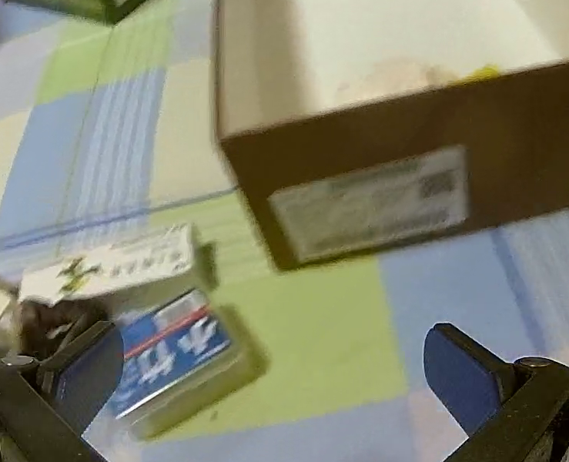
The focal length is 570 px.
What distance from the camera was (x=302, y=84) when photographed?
46.0cm

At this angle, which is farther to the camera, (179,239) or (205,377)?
(179,239)

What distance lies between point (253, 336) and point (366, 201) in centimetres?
10.3

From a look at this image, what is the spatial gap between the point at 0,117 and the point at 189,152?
0.248m

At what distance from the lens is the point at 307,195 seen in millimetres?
302

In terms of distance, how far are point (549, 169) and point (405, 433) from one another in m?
0.165

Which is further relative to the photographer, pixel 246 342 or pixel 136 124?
pixel 136 124

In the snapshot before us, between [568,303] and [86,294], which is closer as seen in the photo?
[568,303]

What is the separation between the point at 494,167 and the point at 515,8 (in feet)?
0.837

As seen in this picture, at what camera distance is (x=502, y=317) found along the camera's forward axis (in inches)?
12.02

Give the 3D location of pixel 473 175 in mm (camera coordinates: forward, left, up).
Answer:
(300, -102, 29)

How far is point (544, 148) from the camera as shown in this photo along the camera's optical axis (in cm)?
28.8

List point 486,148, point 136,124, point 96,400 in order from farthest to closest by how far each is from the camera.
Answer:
point 136,124 > point 486,148 > point 96,400

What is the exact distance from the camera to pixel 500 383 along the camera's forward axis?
9.2 centimetres

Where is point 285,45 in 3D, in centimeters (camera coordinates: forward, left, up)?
(49.6, -0.1, 16.4)

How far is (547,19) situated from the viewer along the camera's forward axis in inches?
16.12

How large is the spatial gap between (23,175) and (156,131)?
13.0cm

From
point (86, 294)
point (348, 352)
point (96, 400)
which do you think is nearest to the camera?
point (96, 400)

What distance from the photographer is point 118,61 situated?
0.547m

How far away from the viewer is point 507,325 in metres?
0.302

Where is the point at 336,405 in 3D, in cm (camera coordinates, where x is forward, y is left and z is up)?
(29.9, -2.8, -9.3)

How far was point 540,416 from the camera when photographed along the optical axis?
0.076 metres

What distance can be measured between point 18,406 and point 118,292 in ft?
0.913
